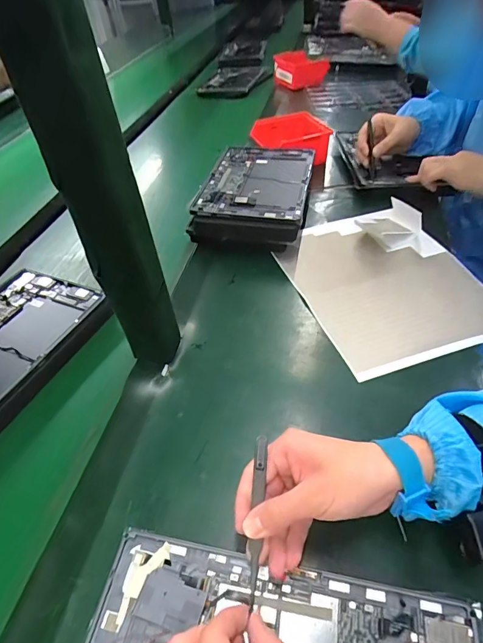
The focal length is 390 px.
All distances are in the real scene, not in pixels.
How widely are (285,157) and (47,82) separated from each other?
1.761 ft

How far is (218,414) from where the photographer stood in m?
0.416

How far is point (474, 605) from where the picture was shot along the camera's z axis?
269 mm

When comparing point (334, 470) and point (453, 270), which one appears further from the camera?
point (453, 270)

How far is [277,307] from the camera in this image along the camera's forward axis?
0.515m

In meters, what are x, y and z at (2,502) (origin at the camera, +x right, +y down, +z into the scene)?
(-0.258, 0.196, 0.423)

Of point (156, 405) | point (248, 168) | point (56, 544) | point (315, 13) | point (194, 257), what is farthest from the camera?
point (315, 13)

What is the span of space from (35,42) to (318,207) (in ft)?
1.747

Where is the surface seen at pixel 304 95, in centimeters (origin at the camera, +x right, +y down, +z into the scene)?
(17.5, -62.9, 108.8)

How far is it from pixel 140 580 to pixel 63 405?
0.237 metres

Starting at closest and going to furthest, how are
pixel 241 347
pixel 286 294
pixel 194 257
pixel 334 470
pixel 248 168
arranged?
1. pixel 334 470
2. pixel 241 347
3. pixel 286 294
4. pixel 194 257
5. pixel 248 168

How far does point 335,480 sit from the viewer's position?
27.7cm

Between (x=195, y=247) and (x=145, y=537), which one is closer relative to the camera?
(x=145, y=537)

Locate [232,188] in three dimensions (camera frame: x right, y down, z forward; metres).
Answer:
(-0.014, -0.212, 0.622)

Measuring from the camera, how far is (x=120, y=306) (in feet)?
1.274

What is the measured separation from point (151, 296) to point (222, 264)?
20.4 centimetres

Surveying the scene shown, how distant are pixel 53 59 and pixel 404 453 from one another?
355mm

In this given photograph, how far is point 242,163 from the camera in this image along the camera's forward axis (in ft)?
2.290

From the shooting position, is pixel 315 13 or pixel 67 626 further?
pixel 315 13

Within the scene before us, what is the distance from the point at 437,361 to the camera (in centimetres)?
45.3

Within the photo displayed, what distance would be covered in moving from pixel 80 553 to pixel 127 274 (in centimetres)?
23.9

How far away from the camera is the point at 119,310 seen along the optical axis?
0.397 meters

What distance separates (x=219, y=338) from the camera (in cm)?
48.3
